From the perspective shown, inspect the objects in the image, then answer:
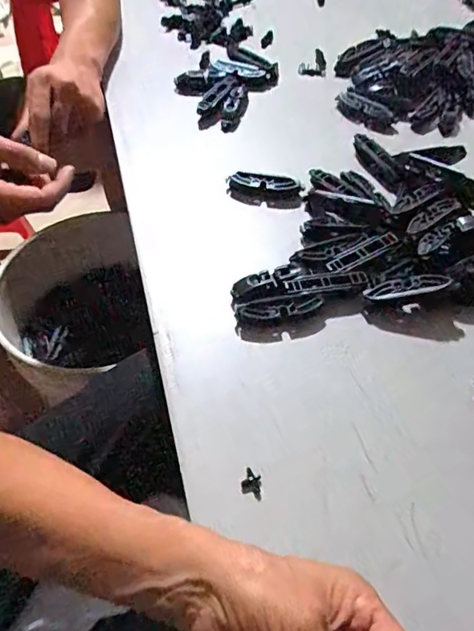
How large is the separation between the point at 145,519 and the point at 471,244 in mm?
360

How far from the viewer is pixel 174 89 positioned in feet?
2.21

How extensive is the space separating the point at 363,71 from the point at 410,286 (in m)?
0.38

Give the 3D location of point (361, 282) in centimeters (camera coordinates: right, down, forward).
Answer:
(11.2, -2.9, 45.5)

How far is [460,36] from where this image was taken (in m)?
0.71

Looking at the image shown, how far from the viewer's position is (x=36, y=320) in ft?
2.61

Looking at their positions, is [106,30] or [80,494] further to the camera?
[106,30]

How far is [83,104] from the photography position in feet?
1.89

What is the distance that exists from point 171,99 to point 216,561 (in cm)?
57.2

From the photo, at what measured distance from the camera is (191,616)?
265 mm

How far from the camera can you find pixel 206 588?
0.865 feet

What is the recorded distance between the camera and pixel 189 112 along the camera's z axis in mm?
630

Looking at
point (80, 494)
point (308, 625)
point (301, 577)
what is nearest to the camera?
point (308, 625)

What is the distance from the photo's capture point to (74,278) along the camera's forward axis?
82.1 cm

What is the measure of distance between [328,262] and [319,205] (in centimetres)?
7.9

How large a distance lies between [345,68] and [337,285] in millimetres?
392

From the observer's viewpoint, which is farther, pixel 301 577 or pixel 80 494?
pixel 80 494

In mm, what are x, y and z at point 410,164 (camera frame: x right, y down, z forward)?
(183, -159, 531)

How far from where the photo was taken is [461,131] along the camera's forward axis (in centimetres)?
62.0

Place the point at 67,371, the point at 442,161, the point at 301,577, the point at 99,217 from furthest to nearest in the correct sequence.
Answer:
the point at 99,217, the point at 67,371, the point at 442,161, the point at 301,577

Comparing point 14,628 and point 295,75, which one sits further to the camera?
point 295,75

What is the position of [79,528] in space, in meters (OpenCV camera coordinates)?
(-0.092, 0.126, 0.298)

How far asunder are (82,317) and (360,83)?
1.737 ft
